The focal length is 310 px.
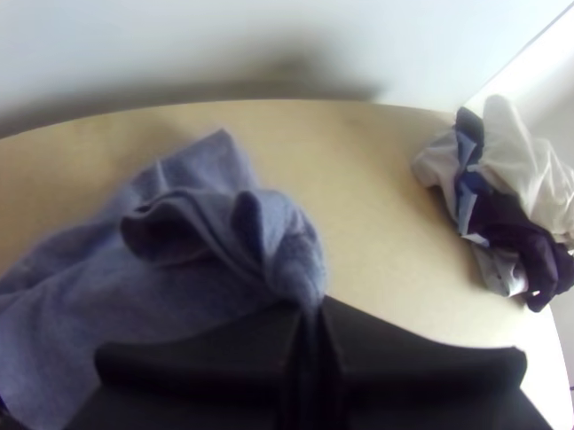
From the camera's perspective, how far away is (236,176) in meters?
0.24

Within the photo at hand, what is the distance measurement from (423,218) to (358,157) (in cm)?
11.1

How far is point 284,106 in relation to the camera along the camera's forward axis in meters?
0.34

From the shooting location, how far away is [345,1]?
1.190 ft

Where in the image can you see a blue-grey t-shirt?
(108,287)

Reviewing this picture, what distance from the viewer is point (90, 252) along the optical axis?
0.18 metres

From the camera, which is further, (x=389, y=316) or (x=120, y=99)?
(x=120, y=99)

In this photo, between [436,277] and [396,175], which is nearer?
[436,277]

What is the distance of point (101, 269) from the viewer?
0.18 meters

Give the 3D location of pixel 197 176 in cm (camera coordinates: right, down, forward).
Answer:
(-6.9, -2.9, 22.7)

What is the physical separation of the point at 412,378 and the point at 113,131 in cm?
29.9

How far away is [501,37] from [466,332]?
67.4 centimetres

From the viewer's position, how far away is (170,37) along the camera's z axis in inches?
12.88

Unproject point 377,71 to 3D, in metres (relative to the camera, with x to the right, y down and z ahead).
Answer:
(0.177, -0.290, 0.547)

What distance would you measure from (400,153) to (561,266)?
1.002ft

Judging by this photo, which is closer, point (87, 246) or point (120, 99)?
point (87, 246)

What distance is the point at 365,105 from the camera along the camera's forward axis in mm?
412

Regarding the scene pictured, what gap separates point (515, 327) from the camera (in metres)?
0.34
